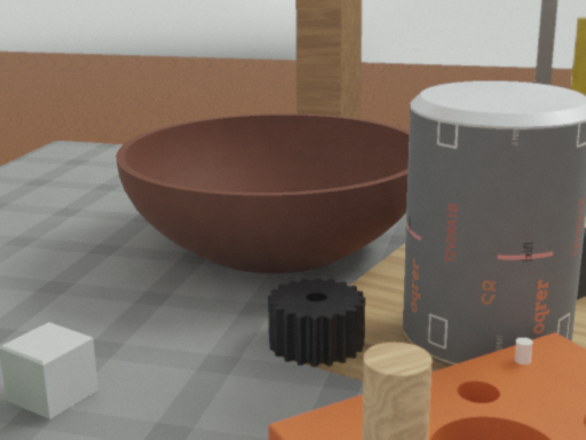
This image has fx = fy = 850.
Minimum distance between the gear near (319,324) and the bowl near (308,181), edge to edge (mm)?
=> 25
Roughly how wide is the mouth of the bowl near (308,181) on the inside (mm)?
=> 166
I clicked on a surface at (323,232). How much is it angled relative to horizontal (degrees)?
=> 63
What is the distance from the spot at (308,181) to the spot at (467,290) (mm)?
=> 223
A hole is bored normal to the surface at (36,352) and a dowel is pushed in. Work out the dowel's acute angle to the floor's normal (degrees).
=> 2
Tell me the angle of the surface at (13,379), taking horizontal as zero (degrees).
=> 90
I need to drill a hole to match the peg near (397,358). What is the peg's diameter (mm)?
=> 18
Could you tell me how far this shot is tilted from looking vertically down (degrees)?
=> 70
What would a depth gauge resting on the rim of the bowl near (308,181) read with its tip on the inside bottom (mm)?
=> 52
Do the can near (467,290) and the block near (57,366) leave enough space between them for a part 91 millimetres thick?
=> Yep.
